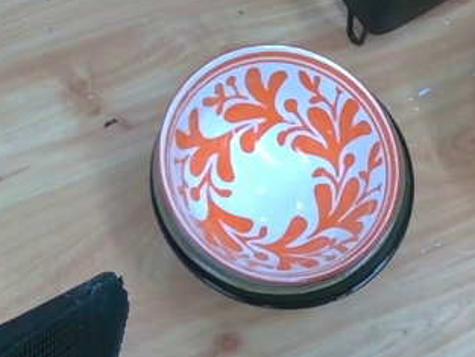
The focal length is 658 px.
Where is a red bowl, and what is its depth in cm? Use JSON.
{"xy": [281, 172], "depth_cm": 34.9}
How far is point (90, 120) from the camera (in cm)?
38.5
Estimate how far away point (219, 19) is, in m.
0.414
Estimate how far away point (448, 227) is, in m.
0.397
